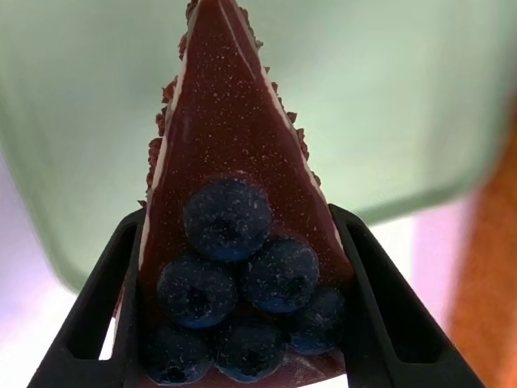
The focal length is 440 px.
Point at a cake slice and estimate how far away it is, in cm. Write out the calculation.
Position in the image: (246, 272)
Endpoints: (146, 195), (322, 195)
Size in pixels = 322 - 146 = 176 px
Physical size: about 4.0 cm
Distance from the camera = focal length * physical size / size in pixels = 440 * 4.0 / 176 = 10.0 cm
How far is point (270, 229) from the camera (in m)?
0.101
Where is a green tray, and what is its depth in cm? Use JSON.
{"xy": [392, 62], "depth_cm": 24.0}
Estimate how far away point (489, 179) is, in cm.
28.2
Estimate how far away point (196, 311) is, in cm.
9.6
